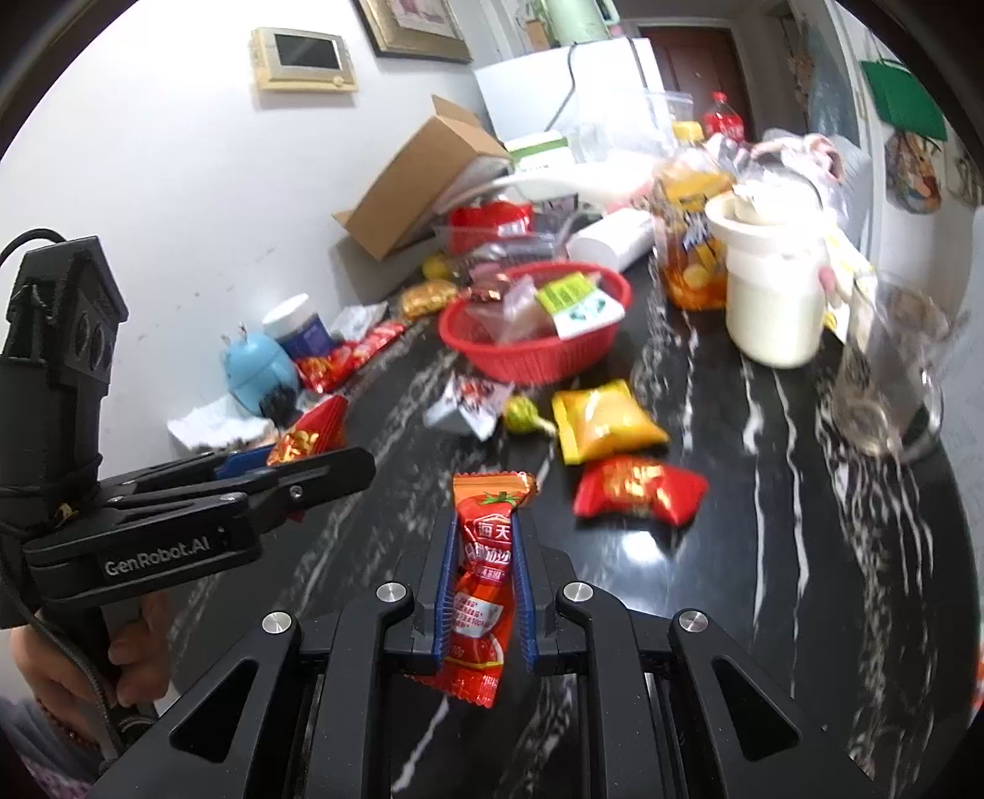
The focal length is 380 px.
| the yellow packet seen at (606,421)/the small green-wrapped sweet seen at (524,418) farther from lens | small green-wrapped sweet |
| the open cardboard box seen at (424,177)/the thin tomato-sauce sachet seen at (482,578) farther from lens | open cardboard box |
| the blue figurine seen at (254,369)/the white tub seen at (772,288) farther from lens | blue figurine |
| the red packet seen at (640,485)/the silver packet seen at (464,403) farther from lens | silver packet |
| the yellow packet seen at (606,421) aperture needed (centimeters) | 6.3 |
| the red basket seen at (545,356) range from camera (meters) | 0.288 |
